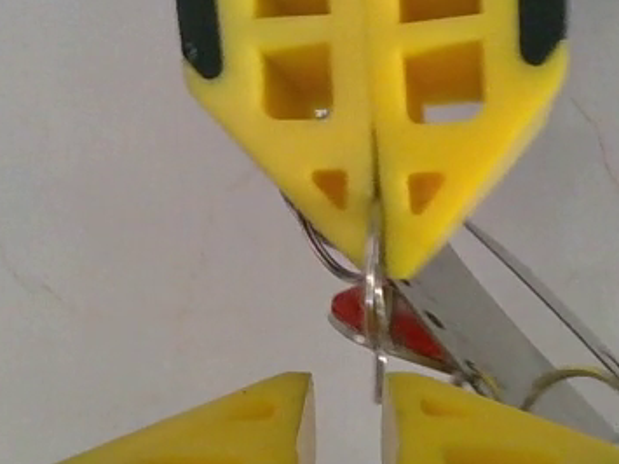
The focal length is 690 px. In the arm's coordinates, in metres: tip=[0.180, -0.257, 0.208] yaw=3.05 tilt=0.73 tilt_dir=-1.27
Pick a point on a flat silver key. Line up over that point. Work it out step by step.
Flat silver key: at (511, 344)
Spot straight below the gripper: (507, 340)
Gap right in the image ~ 0.002 m
Gap up in the image ~ -0.001 m
Image right, in the arm's axes = (cos(yaw), sin(yaw)) = (cos(3.05), sin(3.05)) = (-0.996, 0.091)
Image up, in the arm's axes = (-sin(yaw), cos(yaw)) = (-0.091, -0.996)
Move = gap right * image right + gap up * image up = 0.002 * (-0.996, 0.091) + (-0.001) * (-0.091, -0.996) = (-0.002, 0.001) m
New position = tip + move = (0.180, -0.257) + (-0.002, 0.001) = (0.178, -0.256) m
Length of the move = sqrt((-0.002)**2 + 0.001**2) = 0.002 m
Lined up to begin with (within 0.02 m)? 0.002 < 0.02, so yes
